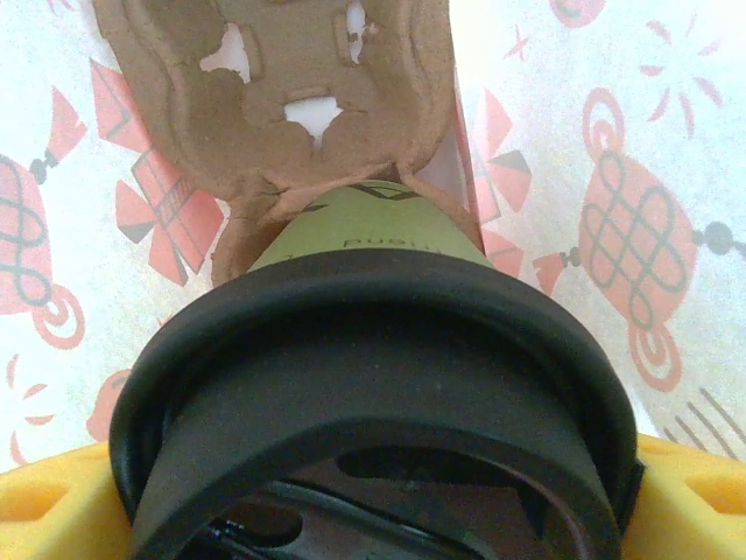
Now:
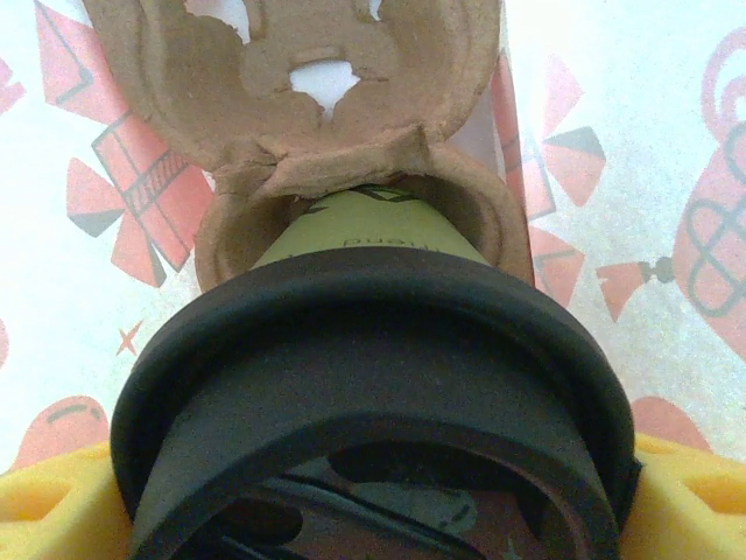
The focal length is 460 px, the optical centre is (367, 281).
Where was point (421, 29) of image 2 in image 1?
[396, 82]
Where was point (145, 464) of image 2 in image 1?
on the gripper
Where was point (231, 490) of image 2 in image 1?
on the gripper
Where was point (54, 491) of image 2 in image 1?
on the gripper
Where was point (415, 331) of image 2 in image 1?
on the gripper
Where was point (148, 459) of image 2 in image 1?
on the gripper
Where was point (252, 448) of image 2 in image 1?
on the gripper
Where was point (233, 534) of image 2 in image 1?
on the gripper
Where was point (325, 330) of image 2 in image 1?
on the gripper
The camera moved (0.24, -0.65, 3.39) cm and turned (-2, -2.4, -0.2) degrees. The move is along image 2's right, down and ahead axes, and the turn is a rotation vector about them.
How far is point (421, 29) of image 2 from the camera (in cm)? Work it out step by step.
In image 1: (396, 82)
Lens distortion: small
Without the rotation = (396, 82) rotated by (2, 2.4, 0.2) degrees = (417, 62)
Disparity in y = 62 - 29 = 33 px
Pixels from centre = 62 - 281 = -219 px
Depth = (focal length * move down - pixels from centre * move ahead) / disparity = (460 * (-0.65) - (-219) * 3.39) / 33 = (-299 - (-742.41)) / 33 = 443.41 / 33 = 13.4 cm
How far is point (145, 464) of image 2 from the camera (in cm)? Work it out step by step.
In image 1: it moves with the camera, so can't triangulate
Depth ≈ 7.6 cm
